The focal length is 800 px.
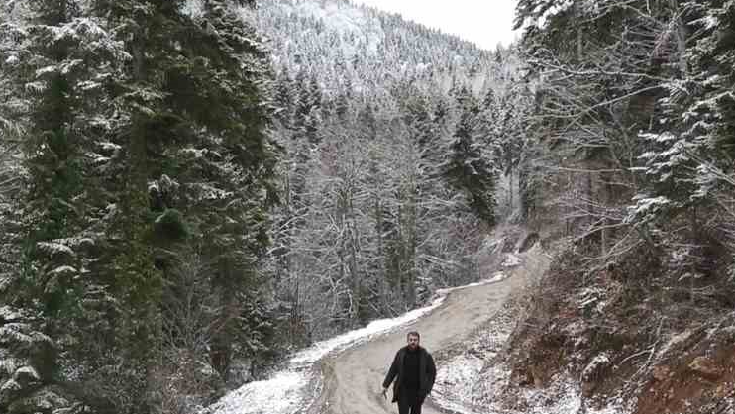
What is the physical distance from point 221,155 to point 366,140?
136 feet

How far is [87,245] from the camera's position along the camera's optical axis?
56.0 feet

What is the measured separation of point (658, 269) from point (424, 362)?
8.17 m

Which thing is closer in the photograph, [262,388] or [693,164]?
[693,164]

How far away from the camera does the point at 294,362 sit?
105 ft

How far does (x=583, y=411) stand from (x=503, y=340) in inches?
512

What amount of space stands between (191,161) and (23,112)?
13.5 ft

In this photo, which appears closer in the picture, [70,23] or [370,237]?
[70,23]

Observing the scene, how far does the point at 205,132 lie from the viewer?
20.9 meters

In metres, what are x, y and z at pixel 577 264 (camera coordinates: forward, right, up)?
(23.05, 5.61, -1.66)

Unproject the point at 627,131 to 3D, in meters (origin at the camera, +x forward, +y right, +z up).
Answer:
(21.04, 6.16, 1.75)

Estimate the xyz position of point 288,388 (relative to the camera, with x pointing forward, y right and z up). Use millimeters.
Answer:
(23385, -2361, -5411)

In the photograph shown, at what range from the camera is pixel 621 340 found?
1822 cm

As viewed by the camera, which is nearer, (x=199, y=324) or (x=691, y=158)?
(x=691, y=158)

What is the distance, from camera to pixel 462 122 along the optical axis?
65.1 metres

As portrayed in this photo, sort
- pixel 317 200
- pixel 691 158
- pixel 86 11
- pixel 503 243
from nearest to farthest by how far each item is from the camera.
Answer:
pixel 691 158
pixel 86 11
pixel 317 200
pixel 503 243

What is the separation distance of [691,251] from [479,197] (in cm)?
4878

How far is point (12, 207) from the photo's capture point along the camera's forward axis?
1904cm

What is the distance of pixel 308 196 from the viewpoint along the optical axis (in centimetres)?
5620

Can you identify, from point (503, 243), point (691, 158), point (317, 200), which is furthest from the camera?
point (503, 243)

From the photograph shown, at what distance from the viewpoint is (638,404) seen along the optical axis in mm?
14884

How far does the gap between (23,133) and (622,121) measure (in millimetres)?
14880

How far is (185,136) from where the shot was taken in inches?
773
